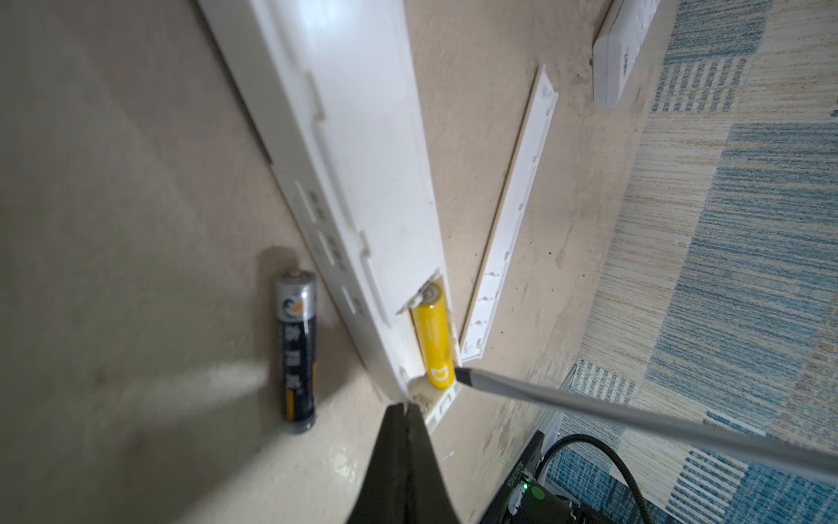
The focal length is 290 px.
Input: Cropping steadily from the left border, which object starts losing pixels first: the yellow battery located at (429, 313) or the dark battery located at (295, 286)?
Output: The dark battery.
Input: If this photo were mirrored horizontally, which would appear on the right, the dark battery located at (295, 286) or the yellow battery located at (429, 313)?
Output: The dark battery.
